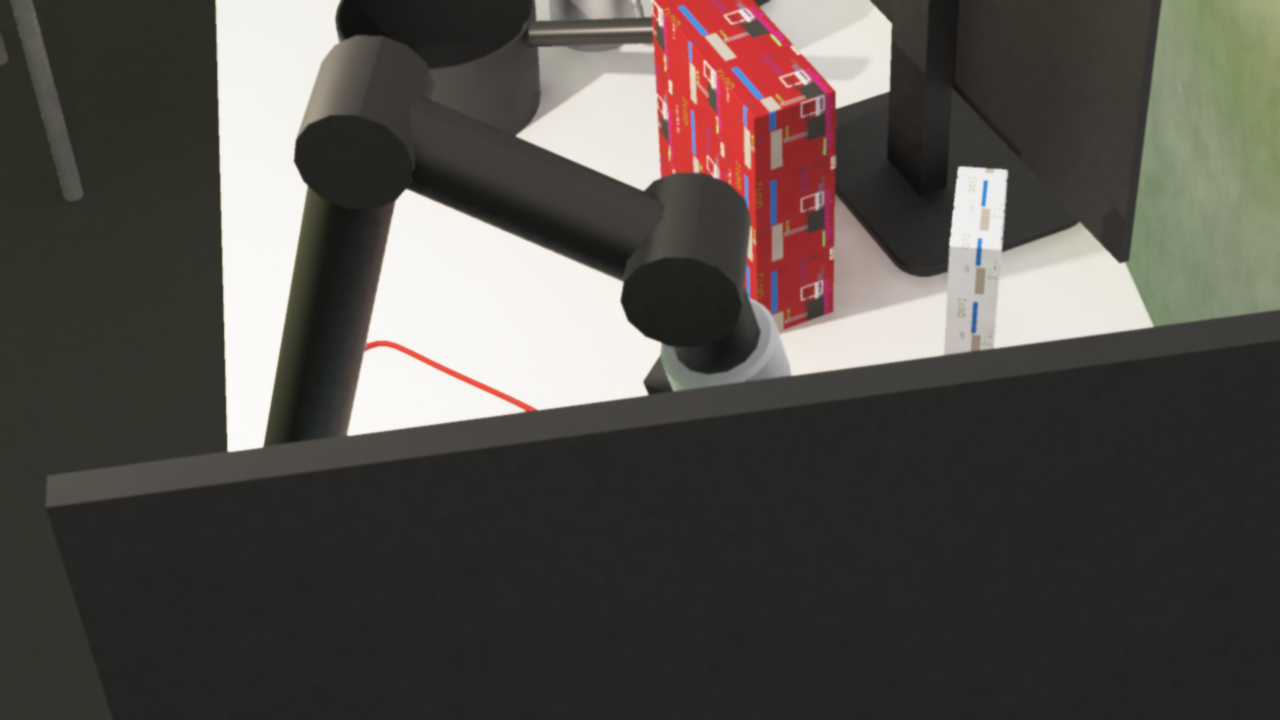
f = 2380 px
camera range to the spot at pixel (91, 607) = 1.11 metres.
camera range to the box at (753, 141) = 1.71 metres.
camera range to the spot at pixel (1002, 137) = 1.83 metres.
